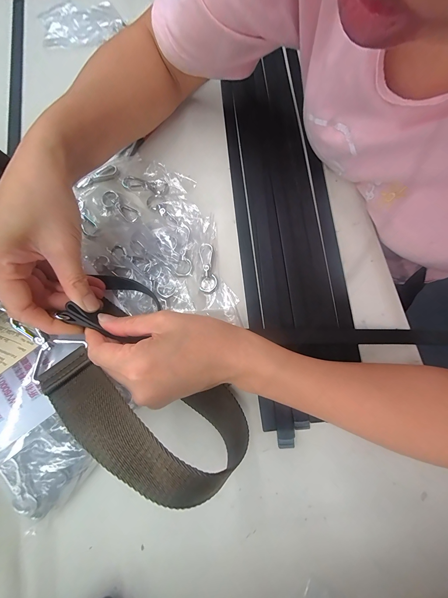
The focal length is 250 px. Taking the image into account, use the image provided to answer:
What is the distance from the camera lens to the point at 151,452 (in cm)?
16.1

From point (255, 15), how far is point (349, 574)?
19.01 inches

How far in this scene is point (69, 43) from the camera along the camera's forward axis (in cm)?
38.1

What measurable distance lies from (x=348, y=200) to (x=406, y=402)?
231mm

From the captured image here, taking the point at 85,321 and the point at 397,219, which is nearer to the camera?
the point at 85,321

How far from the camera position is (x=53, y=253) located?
19.4 cm

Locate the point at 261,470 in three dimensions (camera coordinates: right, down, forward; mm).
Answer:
(36, 164, 240)

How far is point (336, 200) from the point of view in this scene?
308 mm

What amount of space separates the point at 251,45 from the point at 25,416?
1.298 ft

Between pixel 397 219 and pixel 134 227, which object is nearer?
pixel 397 219

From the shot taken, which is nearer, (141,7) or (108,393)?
(108,393)

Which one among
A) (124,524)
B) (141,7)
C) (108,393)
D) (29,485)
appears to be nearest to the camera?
(108,393)

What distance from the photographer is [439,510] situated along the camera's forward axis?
0.745ft

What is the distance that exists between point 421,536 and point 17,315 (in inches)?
15.14

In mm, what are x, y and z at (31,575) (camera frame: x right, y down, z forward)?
(-163, 235, 214)

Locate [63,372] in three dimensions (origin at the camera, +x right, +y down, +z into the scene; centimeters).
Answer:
(-12.9, 5.9, 20.1)

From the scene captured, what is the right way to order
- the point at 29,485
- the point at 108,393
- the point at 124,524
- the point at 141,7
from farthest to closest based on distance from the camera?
1. the point at 141,7
2. the point at 124,524
3. the point at 29,485
4. the point at 108,393

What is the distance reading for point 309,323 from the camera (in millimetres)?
263

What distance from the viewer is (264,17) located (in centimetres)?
22.0

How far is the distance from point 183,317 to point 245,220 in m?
0.156

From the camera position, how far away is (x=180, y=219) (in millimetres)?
293

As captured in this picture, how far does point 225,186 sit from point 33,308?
243 millimetres

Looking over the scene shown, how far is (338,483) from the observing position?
0.233 m
